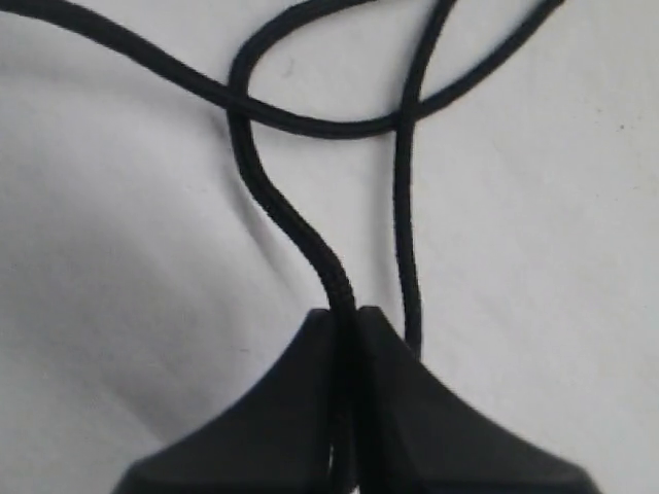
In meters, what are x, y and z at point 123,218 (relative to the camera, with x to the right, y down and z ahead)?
(-0.065, -0.002, 0.161)

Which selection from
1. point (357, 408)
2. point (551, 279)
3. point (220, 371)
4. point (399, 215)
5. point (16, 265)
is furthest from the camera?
point (551, 279)

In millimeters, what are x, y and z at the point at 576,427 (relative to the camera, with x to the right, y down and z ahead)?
(115, 94, 238)

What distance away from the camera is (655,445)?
26.0cm

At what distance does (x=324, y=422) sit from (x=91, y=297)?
11.5cm

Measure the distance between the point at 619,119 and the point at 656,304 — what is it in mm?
94

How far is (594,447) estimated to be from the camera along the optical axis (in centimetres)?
24.3

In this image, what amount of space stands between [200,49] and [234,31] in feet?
0.04

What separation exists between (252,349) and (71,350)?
0.06 m

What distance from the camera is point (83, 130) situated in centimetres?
15.6

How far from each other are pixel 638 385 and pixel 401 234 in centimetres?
15.8

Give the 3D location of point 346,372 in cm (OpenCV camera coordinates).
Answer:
(0.4, 3.3, 11.5)

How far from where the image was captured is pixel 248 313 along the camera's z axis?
0.18 meters

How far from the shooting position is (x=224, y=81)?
0.566ft

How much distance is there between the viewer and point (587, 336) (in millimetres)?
239

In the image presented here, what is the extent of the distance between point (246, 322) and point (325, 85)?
0.295ft

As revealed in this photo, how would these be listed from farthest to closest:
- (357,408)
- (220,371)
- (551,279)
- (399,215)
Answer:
(551,279) → (399,215) → (220,371) → (357,408)

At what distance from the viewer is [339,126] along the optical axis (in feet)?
0.60

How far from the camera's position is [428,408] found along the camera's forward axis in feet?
0.24

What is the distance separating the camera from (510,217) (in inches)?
8.66

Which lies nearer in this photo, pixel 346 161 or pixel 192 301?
pixel 192 301

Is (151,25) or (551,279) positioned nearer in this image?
(151,25)

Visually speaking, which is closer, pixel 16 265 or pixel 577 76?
pixel 16 265
